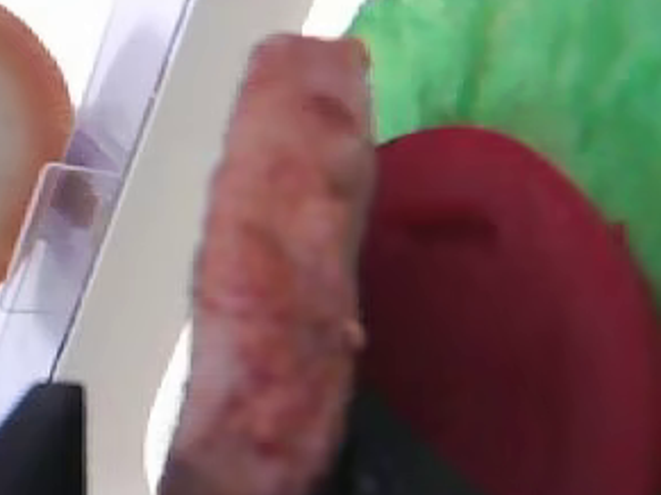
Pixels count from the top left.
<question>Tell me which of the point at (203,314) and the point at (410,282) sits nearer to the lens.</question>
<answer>point at (203,314)</answer>
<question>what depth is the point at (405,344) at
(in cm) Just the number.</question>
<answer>16.3</answer>
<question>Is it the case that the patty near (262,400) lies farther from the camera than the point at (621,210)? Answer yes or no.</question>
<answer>No</answer>
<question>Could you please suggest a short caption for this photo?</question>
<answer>Gripper close-up with a reddish-brown item</answer>
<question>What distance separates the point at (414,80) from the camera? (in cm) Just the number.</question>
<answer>18.1</answer>
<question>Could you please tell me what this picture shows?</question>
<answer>A mottled reddish-brown, meat-like piece is seen up close between dark gripper parts, with a dark red rounded object, a bright green surface and a clear plastic piece around it.</answer>
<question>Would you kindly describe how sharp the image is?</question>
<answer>Blurry and low resolution</answer>
